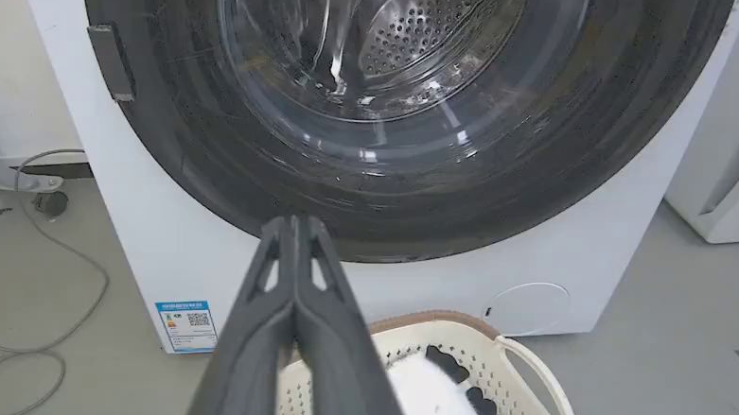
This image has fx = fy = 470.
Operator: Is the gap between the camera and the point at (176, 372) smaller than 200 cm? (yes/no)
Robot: Yes
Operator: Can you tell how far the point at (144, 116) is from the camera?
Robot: 37.6 cm
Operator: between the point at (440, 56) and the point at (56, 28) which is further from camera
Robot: The point at (440, 56)
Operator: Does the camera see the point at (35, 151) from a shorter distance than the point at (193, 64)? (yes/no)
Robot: No
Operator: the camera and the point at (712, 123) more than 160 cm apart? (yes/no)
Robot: No
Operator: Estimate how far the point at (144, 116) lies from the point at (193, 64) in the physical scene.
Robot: 6.2 cm
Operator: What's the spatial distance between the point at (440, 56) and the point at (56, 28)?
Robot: 34.6 cm
